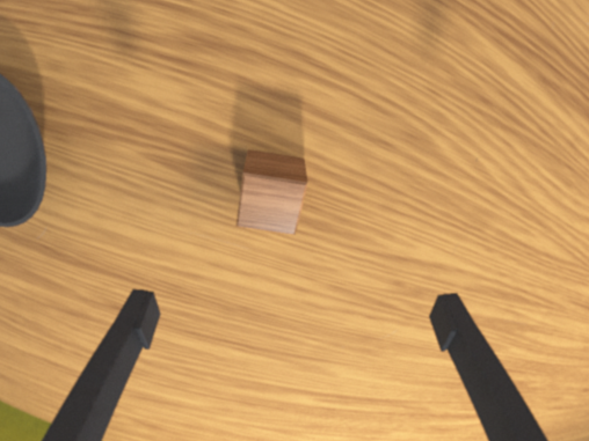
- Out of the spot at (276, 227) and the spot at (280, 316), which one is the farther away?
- The spot at (280, 316)
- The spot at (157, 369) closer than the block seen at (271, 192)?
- No
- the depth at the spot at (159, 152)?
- Roughly 0.173 m
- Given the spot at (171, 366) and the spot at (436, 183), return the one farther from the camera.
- The spot at (171, 366)
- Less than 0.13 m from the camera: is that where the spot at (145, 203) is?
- No
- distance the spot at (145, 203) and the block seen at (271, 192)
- Roughly 0.081 m
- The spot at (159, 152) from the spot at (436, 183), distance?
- Roughly 0.150 m
